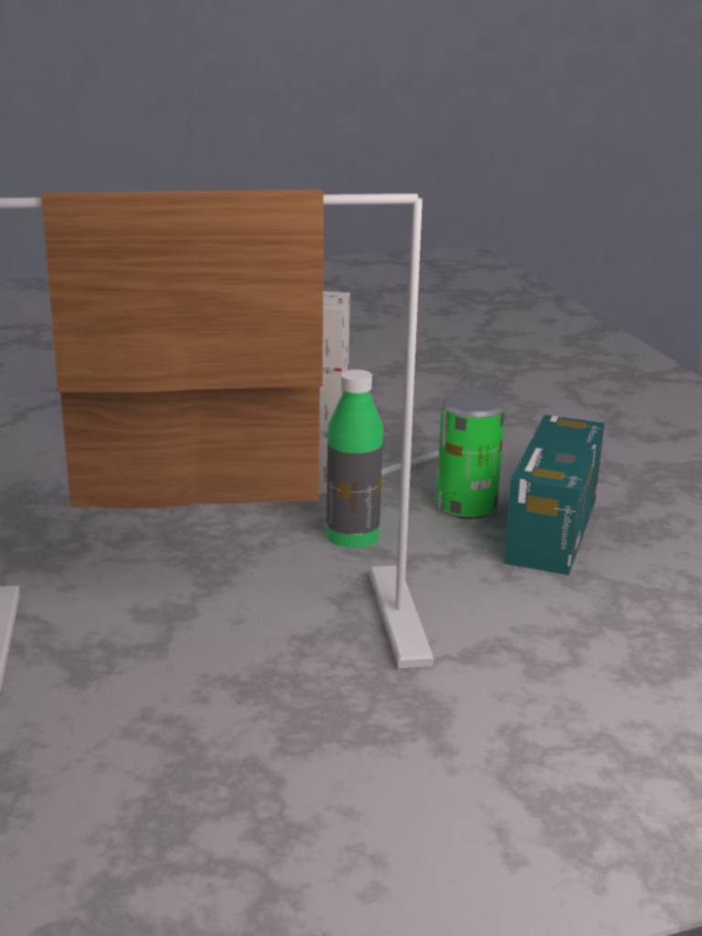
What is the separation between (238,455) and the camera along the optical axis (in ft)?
3.38

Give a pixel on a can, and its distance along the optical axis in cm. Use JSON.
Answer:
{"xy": [470, 454], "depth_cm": 125.8}

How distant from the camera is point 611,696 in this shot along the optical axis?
1.00 m

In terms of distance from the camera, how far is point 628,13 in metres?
3.50

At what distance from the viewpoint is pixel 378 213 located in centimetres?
367.2

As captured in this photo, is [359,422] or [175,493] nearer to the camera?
[175,493]

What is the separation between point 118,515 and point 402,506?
1.207 feet

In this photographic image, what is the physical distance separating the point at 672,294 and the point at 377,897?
10.956ft

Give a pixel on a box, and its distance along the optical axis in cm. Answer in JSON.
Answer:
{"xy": [553, 494], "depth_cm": 115.9}

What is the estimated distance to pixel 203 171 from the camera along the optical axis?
356.8cm

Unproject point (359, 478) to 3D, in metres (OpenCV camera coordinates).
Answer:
(0.009, 0.010, 1.198)

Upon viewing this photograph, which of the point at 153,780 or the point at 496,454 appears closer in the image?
the point at 153,780

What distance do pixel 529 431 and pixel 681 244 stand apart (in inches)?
99.08

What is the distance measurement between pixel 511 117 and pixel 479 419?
8.427 ft

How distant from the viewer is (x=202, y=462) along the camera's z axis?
1.03 meters

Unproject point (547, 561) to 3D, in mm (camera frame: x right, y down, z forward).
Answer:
(191, 91, 1189)

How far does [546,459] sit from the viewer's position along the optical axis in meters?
1.21

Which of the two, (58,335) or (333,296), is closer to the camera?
(58,335)

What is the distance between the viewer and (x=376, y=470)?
1205mm
